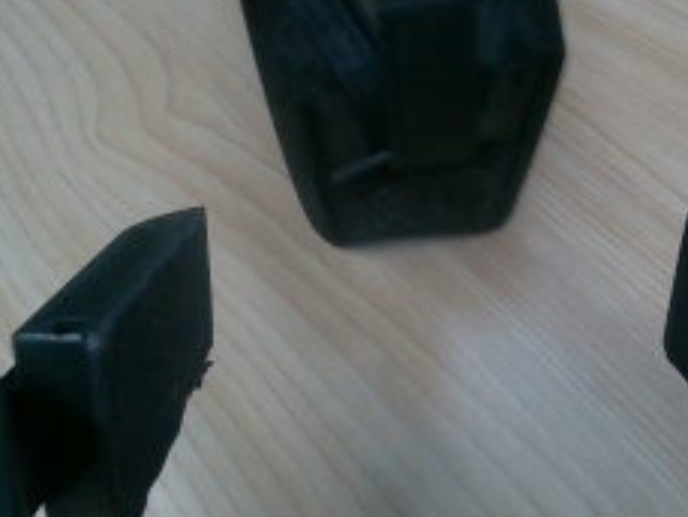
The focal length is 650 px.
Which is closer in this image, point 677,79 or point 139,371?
point 139,371

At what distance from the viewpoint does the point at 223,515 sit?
0.148m

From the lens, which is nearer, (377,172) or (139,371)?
(139,371)

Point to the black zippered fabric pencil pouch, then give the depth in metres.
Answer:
(401, 55), 0.131 metres

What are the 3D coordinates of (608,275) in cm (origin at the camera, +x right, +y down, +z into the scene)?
(7.2, 0.4, 17.4)

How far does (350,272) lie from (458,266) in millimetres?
30

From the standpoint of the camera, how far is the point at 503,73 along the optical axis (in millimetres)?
142

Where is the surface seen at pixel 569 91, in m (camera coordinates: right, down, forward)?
(0.077, -0.057, 0.217)

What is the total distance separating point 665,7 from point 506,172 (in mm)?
133

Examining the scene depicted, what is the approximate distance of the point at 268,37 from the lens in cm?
14.2

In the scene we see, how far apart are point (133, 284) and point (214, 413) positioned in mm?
91

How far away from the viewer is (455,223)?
0.179 m

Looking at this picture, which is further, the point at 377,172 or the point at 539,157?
the point at 539,157

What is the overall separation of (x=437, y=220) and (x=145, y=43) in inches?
5.74

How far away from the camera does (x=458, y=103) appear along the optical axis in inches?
5.53

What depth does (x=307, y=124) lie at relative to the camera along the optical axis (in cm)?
14.6

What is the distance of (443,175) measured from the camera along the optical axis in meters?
0.161

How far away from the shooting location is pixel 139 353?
0.078 m
